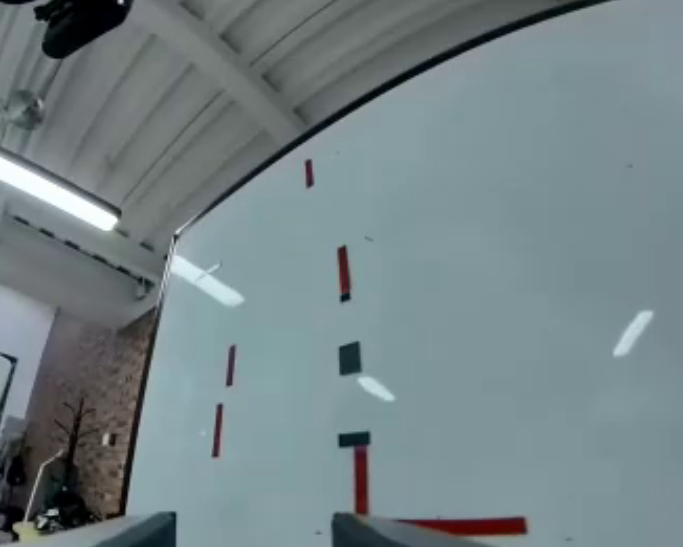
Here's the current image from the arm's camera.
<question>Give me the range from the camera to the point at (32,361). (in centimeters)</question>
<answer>The depth of the point at (32,361) is 429.9 cm.</answer>
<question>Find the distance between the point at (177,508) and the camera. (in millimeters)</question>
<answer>The range from the camera to the point at (177,508) is 260 mm.</answer>
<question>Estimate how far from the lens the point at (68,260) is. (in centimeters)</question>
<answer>The range from the camera to the point at (68,260) is 201.2 cm.</answer>
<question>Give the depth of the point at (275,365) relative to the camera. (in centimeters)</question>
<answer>From the lens, the point at (275,365) is about 30.4 cm away.</answer>
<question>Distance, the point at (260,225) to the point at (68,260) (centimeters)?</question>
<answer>The estimated distance from the point at (68,260) to the point at (260,225) is 259.3 cm.</answer>
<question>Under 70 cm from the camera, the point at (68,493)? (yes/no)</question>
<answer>No.</answer>
